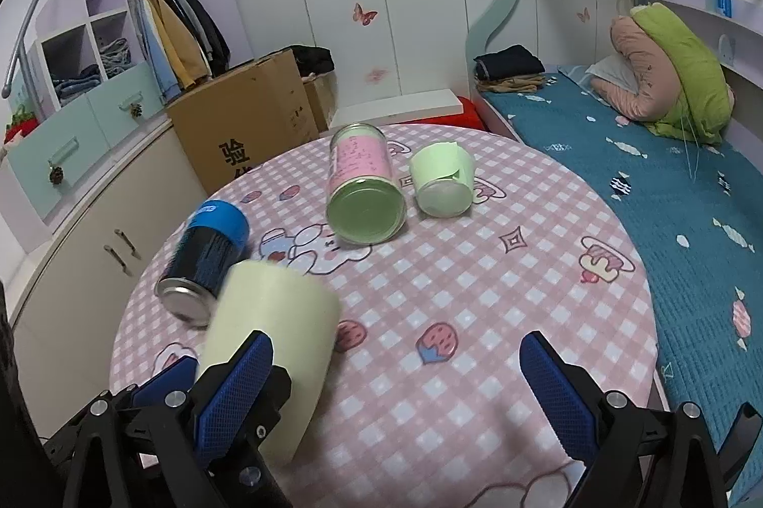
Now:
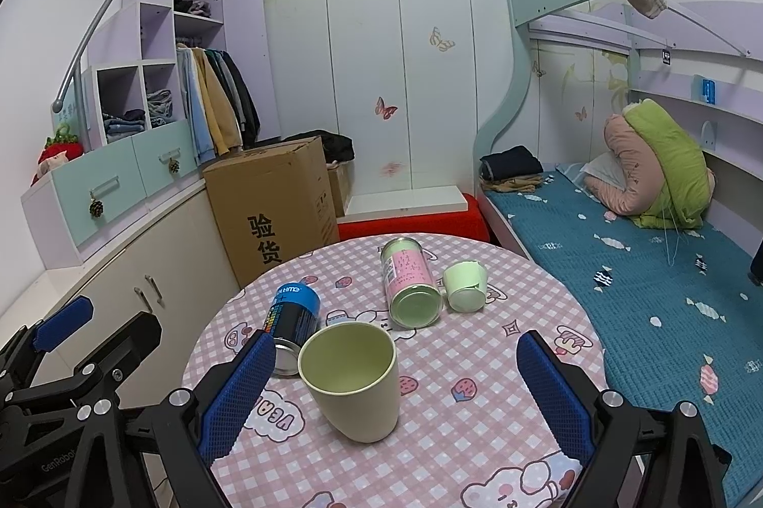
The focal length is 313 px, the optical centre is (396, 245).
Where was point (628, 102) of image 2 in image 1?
[636, 5]
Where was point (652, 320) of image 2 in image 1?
[679, 239]
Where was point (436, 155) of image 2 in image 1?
[424, 58]
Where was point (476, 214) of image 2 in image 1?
[473, 116]
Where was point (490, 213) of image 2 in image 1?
[488, 114]
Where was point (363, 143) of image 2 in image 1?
[343, 52]
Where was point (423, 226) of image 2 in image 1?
hidden
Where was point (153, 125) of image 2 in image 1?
[110, 76]
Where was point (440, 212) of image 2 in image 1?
[432, 116]
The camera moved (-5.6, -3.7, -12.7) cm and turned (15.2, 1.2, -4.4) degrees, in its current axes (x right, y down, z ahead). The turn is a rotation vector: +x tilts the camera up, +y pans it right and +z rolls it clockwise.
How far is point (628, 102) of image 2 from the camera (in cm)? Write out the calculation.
In image 1: (636, 5)
Lens distortion: too large to triangulate
Depth ≈ 150.8 cm
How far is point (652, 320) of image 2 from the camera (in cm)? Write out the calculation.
In image 1: (679, 239)
Lens distortion: too large to triangulate
Depth ≈ 64.6 cm
